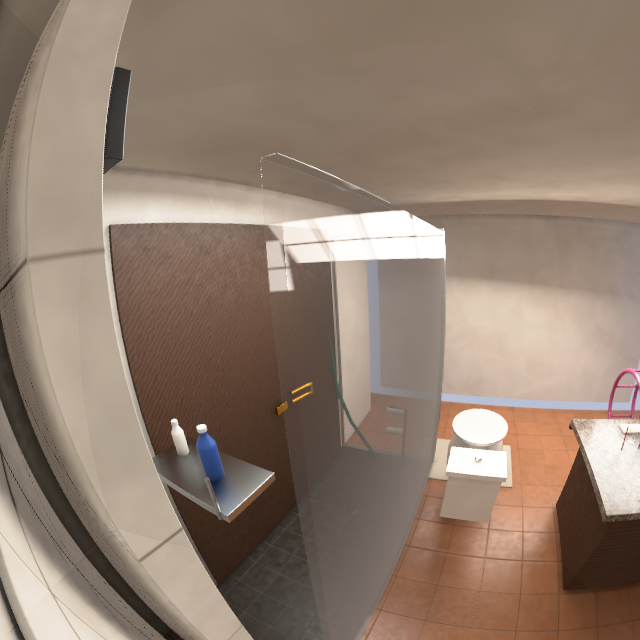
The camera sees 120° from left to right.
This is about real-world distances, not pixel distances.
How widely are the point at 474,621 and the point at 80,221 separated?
238.2 centimetres

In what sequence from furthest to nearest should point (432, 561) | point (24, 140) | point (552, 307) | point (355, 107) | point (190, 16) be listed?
point (552, 307) → point (432, 561) → point (355, 107) → point (190, 16) → point (24, 140)

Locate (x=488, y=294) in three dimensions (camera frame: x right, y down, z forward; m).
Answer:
(2.232, -0.338, 3.636)

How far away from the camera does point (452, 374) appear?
4.10 metres

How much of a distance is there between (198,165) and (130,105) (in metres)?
0.66

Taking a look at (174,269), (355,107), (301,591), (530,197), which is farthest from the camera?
(530,197)

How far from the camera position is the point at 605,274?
8.996ft

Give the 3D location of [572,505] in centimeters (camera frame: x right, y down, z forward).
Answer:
(186.0, 136.6, 141.2)

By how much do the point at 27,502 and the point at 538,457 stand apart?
3681 mm

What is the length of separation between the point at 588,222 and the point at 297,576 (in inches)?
190.56

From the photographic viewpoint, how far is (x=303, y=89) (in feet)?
2.21

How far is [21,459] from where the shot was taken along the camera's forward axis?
1.677ft

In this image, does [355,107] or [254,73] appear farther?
[355,107]

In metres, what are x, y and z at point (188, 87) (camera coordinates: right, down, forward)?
(-0.332, -0.586, 0.567)

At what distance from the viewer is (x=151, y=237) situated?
46.59 inches

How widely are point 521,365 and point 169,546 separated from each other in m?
4.47

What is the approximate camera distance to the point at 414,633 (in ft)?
3.50

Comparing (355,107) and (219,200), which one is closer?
(355,107)

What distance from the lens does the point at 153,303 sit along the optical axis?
1.22 metres

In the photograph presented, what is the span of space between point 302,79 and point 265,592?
8.499 feet

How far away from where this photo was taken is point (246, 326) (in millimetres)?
1788

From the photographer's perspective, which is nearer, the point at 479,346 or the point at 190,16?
the point at 190,16

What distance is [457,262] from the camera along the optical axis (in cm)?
375.1
